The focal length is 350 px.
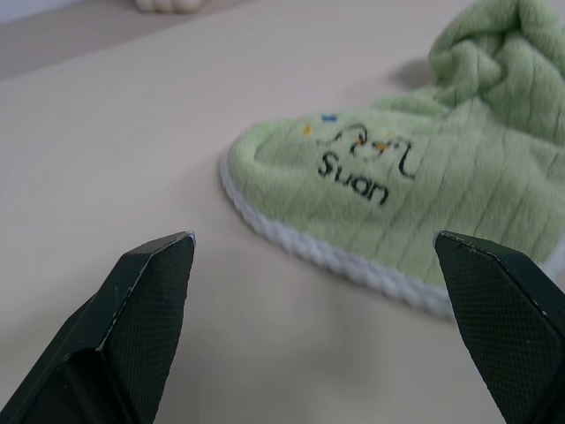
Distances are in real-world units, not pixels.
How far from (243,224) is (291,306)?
0.176 feet

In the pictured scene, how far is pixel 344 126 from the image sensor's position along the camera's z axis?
189mm

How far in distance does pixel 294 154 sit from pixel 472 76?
122 mm

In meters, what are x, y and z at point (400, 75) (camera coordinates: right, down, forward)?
(0.089, -0.105, 0.263)

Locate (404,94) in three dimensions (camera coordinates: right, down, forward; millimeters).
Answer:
(82, -79, 233)

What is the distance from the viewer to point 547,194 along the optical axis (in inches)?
6.09

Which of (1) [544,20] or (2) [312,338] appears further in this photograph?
(1) [544,20]

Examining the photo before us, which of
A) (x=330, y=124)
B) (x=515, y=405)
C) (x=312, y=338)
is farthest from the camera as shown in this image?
(x=330, y=124)

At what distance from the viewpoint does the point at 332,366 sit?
5.18 inches

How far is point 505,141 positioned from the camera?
188 millimetres

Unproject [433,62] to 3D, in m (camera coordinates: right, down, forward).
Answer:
(0.101, -0.102, 0.233)

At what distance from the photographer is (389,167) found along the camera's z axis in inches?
6.59

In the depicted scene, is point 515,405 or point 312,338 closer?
point 515,405

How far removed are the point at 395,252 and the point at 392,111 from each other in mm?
104

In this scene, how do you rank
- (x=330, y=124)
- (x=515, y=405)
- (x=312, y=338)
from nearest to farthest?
(x=515, y=405) → (x=312, y=338) → (x=330, y=124)

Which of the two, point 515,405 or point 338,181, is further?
point 338,181

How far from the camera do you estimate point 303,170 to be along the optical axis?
17.8 cm

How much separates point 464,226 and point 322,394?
0.097 m

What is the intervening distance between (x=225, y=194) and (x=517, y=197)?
0.479 ft

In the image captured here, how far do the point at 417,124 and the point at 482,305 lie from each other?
0.153 metres

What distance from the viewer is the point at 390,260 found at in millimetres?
159

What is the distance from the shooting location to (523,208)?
0.152 m

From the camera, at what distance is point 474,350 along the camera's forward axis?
0.083 meters
